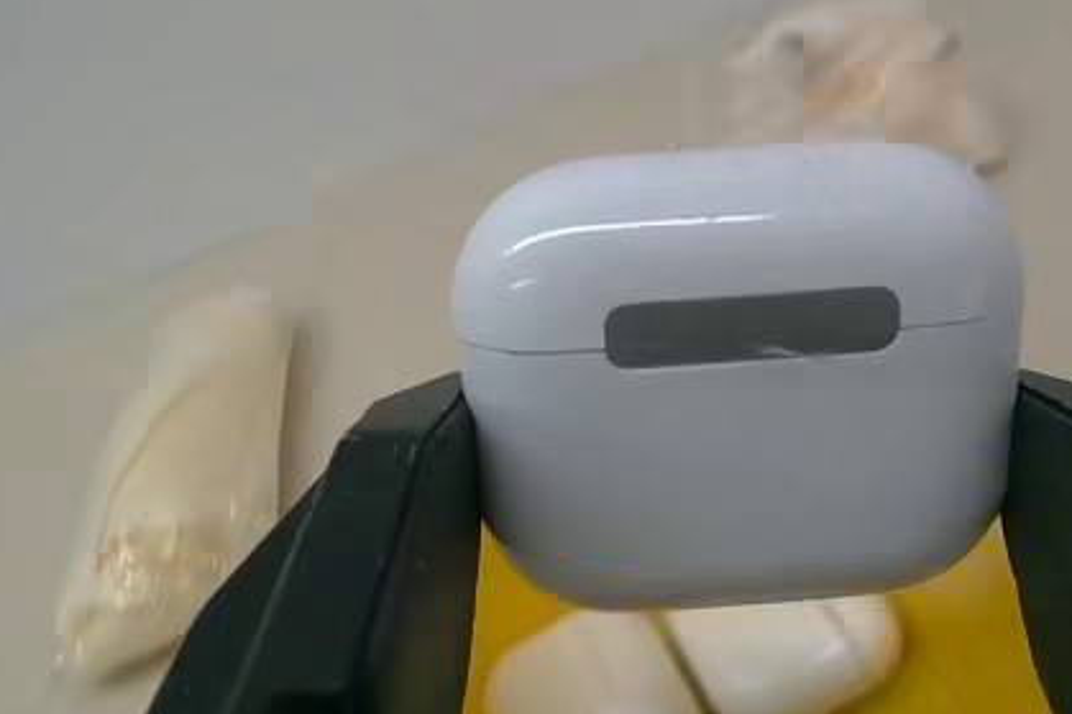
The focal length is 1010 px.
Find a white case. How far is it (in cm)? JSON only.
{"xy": [738, 364], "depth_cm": 8.4}
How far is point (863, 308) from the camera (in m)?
0.083
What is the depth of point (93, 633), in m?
0.277
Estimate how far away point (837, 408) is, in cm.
8.5
